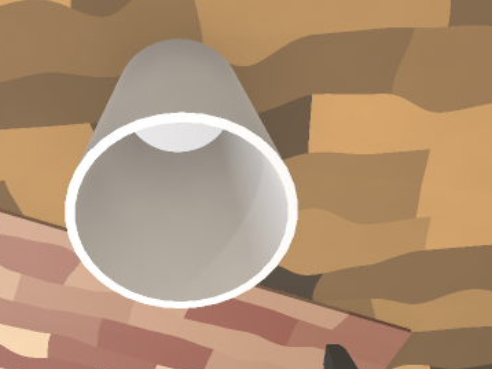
1. Would the tool's pointing direction hit within 1.1 inches of the cup? (yes/no)
No.
2. What distance is the cup from the camera at? Use inches. A rough figure will do. Use a full sentence.
The distance between the lens and the cup is 11 inches.
